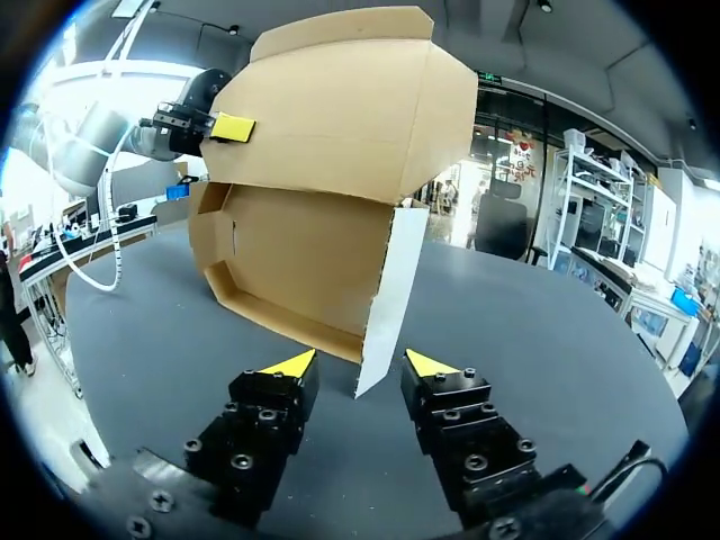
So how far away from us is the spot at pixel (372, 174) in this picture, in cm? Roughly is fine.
14 centimetres
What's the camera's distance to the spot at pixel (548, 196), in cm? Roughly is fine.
228 centimetres
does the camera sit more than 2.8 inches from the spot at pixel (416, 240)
yes
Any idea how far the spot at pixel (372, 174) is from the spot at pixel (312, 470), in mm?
182 millimetres
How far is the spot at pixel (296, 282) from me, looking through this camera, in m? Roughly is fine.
0.24 metres
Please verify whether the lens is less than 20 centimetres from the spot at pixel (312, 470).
yes
